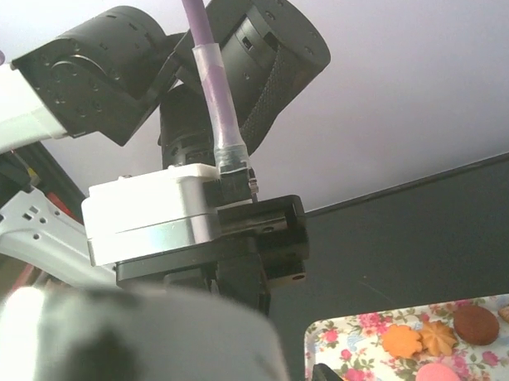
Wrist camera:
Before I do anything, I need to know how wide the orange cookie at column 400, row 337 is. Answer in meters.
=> about 0.042 meters
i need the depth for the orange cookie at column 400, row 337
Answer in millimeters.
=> about 423 millimeters
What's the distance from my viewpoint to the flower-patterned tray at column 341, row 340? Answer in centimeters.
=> about 45.8 centimeters
